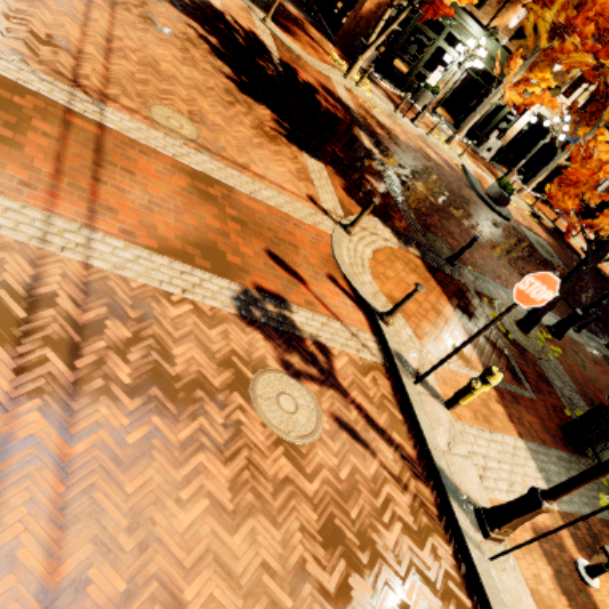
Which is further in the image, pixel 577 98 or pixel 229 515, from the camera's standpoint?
pixel 577 98

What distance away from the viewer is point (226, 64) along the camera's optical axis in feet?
42.8

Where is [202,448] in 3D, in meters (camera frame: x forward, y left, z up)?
(4.76, 1.00, -1.40)

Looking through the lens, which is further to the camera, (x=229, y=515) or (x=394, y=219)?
(x=394, y=219)

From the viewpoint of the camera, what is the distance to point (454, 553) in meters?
5.95

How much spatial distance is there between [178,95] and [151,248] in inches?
195

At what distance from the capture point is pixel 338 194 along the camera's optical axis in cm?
1173

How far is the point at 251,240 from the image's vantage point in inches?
316

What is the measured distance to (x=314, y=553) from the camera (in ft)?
15.4

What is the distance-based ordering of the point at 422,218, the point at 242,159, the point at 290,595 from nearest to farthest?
the point at 290,595
the point at 242,159
the point at 422,218

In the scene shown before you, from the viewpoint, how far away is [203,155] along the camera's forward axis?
8.97 meters

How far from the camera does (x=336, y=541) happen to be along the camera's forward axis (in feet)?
16.3

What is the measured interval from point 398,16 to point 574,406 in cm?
1488

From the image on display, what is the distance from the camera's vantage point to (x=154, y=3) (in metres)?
12.8

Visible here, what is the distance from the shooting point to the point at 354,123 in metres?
16.8

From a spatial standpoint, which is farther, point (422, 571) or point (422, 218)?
point (422, 218)

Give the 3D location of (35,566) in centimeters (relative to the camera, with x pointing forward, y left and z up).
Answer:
(322, 184, -180)

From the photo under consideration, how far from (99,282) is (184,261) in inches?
54.0

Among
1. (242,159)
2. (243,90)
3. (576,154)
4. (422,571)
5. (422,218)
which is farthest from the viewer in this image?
(422,218)

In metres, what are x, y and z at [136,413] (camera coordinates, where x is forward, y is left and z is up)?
(4.58, 1.57, -1.02)

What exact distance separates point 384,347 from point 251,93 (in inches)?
304

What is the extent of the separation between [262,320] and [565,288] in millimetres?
8471

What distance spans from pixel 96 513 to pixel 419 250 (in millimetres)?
10040
